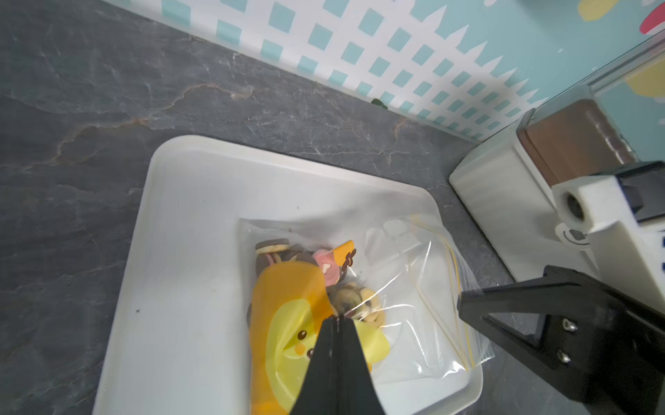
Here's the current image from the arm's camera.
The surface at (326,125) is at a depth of 13 inches.
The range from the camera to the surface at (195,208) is 8 inches.
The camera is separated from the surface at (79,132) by 7 inches.
